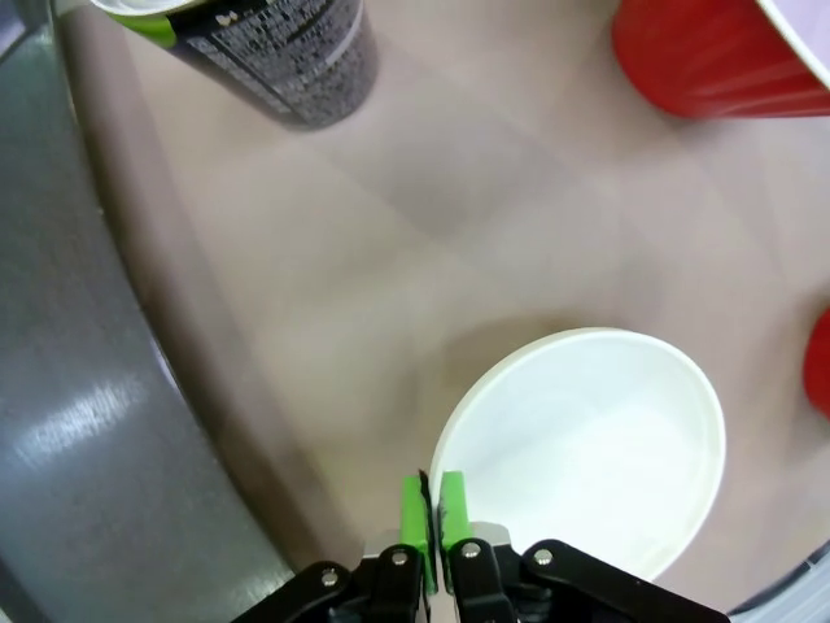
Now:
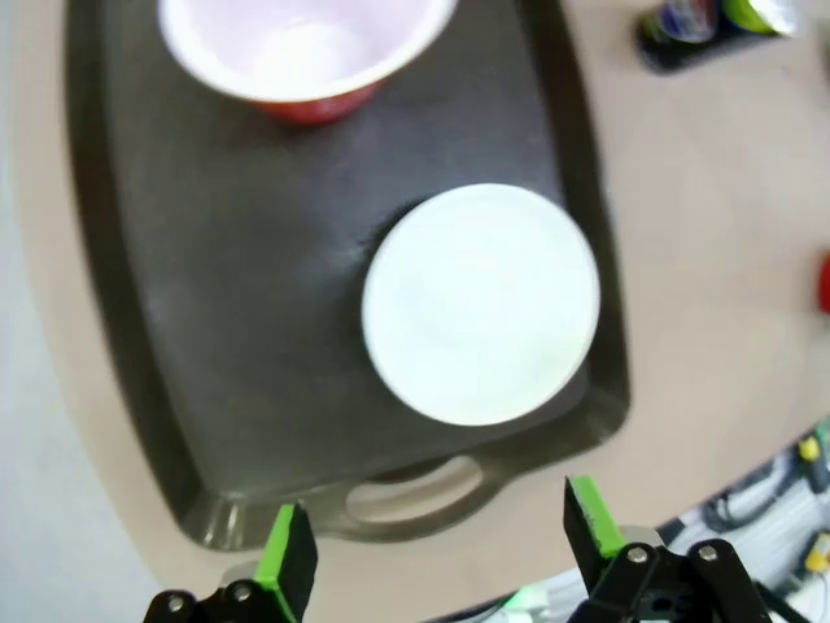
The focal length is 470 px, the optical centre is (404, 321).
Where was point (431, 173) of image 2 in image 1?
[34, 380]
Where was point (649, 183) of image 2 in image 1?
[373, 292]
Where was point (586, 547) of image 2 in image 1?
on the gripper
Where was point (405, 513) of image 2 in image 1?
out of view
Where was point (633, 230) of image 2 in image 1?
[355, 386]
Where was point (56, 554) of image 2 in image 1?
out of view
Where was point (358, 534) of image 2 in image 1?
out of view
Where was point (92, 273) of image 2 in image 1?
out of view
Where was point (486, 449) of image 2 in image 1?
out of view
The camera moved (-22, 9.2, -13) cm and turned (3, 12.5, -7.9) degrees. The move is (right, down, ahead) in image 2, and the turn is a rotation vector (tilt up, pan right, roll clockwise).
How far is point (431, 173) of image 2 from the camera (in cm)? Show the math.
Same point in image 1: (34, 380)
Lens distortion: too large to triangulate
Estimated depth: about 25.7 cm
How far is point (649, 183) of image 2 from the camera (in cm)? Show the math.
Same point in image 1: (373, 292)
Lens distortion: too large to triangulate
Estimated depth: about 29.4 cm
